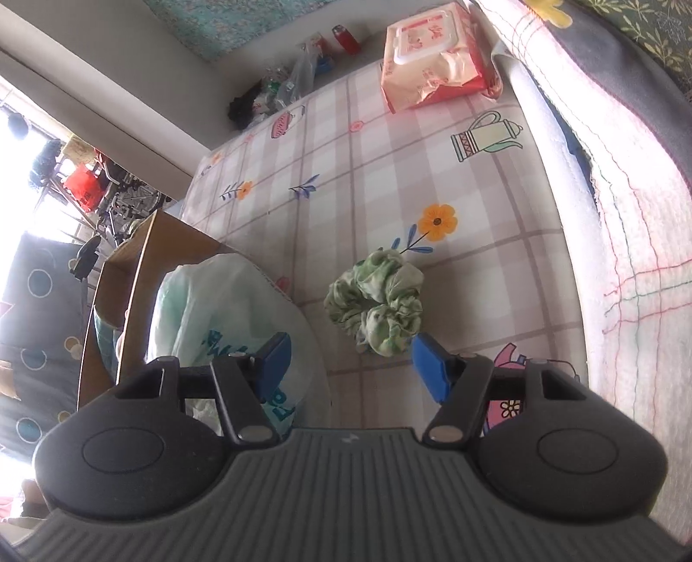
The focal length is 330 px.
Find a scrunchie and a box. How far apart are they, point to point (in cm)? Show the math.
Scrunchie: pixel (381, 298), depth ≈ 24.3 cm
Box: pixel (126, 277), depth ≈ 55.9 cm
Gap across the image ≈ 49.1 cm
Depth gap = 55.9 − 24.3 = 31.6 cm
Distance = √(gap across the image² + depth gap²) = √(49.1² + 31.6²) = 58.4 cm
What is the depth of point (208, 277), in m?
0.29
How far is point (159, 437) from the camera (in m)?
0.05
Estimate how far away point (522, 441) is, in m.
0.05
